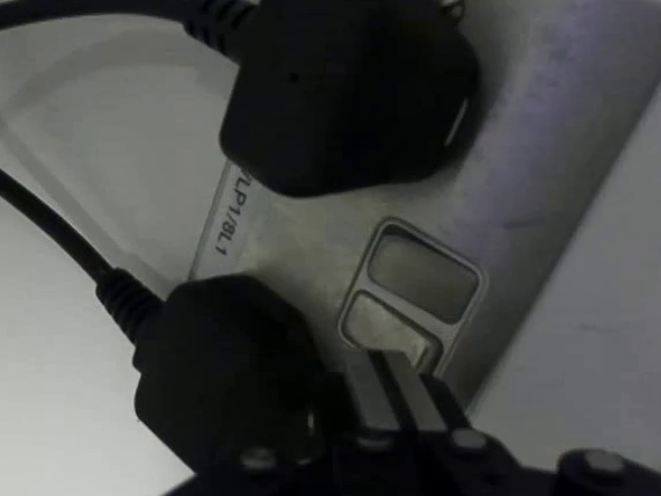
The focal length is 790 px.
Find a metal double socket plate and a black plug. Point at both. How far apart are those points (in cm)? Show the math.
Metal double socket plate: at (408, 264), depth ≈ 17.8 cm
Black plug: at (356, 79), depth ≈ 15.3 cm
Difference in the image plane ≈ 3.8 cm
Depth difference = 17.8 - 15.3 = 2.5 cm
Distance = √(difference in the image plane² + depth difference²) = √(3.8² + 2.5²) = 4.5 cm
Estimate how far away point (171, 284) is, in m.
0.231
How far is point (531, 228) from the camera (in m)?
0.159
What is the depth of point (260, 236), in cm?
20.6
